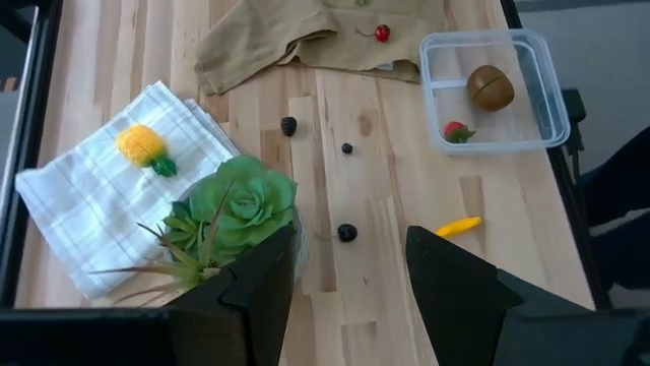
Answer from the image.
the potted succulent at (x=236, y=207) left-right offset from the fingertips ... 9.1 cm to the left
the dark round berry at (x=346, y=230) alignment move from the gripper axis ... 1.4 cm to the right, then 14.1 cm down
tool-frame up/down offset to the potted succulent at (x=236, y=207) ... 6.1 cm down
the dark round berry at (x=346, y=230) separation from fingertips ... 31.3 cm
